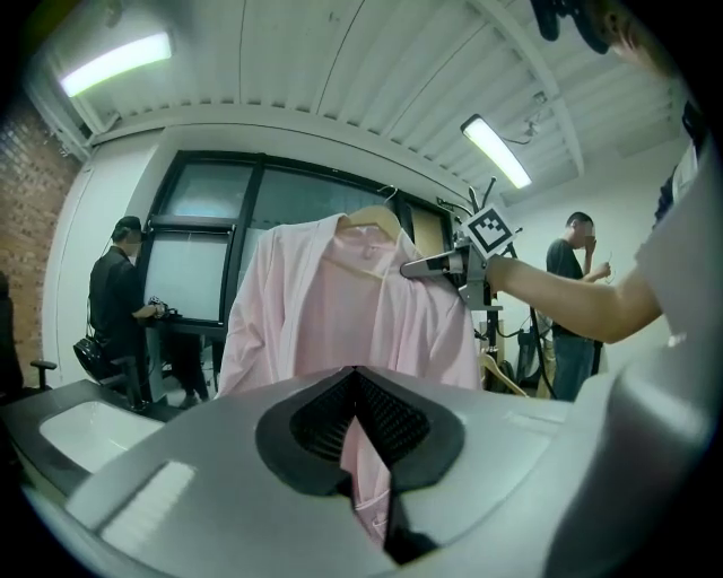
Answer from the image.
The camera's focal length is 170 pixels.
### Taking depth into account, what's the distance between the spot at (407, 207) and the spot at (476, 172), in feet?
~3.7 feet.

### What's the camera's distance to the spot at (452, 297), in feet?
~0.9 feet.

### Could you figure out which of the spot at (404, 270) and the spot at (420, 143) is farther away?
The spot at (420, 143).

### Which is the more distant of the spot at (373, 171) and the spot at (407, 207)?
The spot at (407, 207).

### Of the spot at (371, 158) and the spot at (476, 172), which one is farther from the camera?
The spot at (476, 172).

